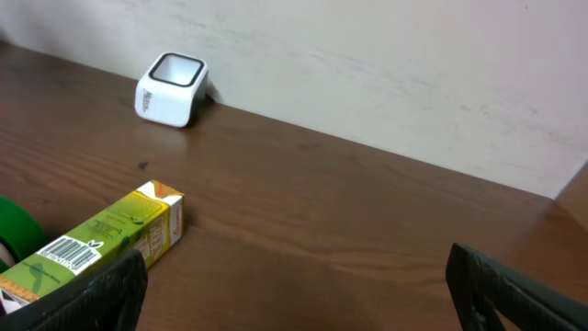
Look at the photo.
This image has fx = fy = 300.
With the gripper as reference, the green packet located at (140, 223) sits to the left.
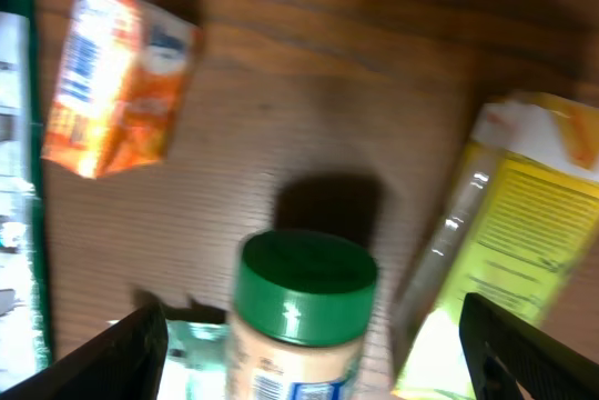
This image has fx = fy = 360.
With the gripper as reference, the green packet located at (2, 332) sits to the left.
